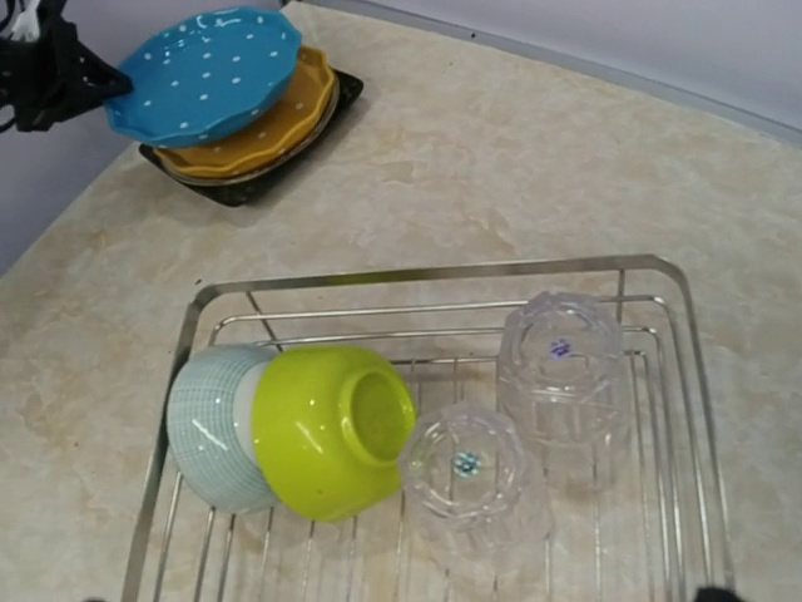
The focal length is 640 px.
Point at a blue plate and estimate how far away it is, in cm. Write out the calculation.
Location: (216, 69)
Edge pixels: (110, 126), (299, 31)
Size in pixels = √((299 − 110)² + (126 − 31)²) = 212 px
Real size ≈ 19.9 cm
Distance = focal length × real size / size in pixels = 640 × 19.9 / 212 = 60.1 cm
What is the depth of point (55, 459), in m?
0.501
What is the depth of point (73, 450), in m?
0.502
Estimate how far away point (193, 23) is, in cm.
61.8
